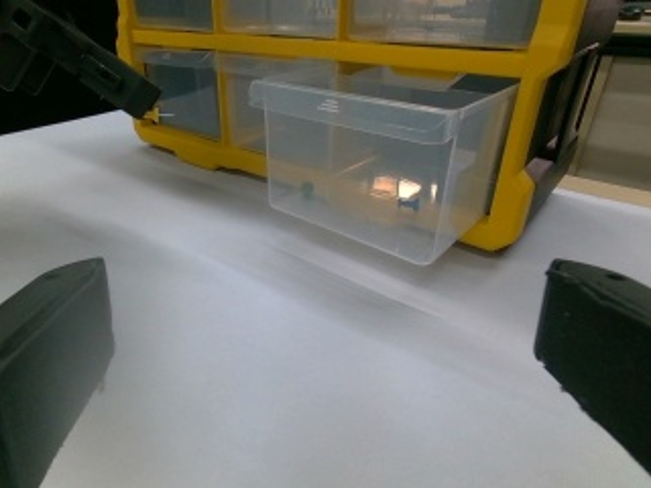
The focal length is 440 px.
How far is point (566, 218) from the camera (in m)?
0.320
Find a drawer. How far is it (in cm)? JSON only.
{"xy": [381, 173], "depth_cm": 22.6}
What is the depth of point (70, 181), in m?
0.399
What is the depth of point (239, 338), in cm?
21.6
